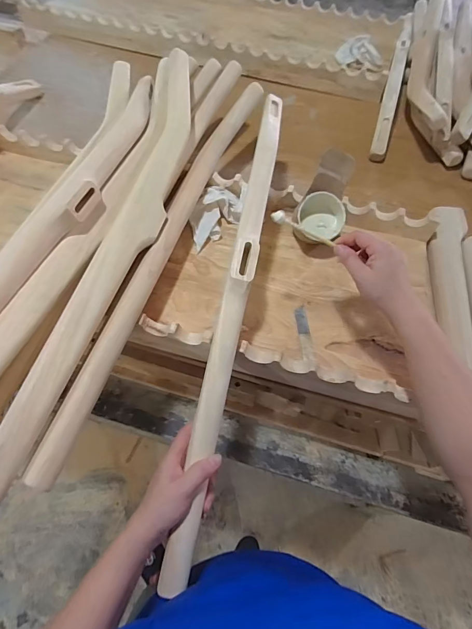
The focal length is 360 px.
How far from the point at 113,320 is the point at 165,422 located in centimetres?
28.2

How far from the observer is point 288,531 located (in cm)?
118.3

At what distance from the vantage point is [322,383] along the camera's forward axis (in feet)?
1.619

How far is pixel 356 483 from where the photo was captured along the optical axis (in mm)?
624

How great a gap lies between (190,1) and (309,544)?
5.955ft

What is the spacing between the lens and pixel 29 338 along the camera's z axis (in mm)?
447

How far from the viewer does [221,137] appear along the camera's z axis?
2.156 ft

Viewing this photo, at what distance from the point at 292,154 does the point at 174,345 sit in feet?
1.764

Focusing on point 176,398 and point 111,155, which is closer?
point 111,155

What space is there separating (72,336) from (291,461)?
433 millimetres

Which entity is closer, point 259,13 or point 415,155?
point 415,155

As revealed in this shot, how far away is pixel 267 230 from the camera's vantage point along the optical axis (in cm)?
65.6

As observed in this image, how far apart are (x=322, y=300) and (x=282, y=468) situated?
0.304 metres

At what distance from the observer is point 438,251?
0.634 m

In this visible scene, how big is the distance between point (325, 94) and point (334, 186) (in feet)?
1.617

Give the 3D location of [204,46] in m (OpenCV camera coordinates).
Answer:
(-0.082, -0.701, 0.937)

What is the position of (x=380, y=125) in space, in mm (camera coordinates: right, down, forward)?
(319, -416, 789)

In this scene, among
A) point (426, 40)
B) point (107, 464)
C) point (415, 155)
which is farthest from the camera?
point (107, 464)

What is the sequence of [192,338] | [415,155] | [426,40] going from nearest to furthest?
[192,338] < [415,155] < [426,40]

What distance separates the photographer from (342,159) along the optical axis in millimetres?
626

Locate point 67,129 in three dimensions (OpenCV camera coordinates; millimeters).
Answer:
(-391, -429, 829)

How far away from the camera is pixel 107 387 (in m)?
0.682

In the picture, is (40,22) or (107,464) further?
(107,464)
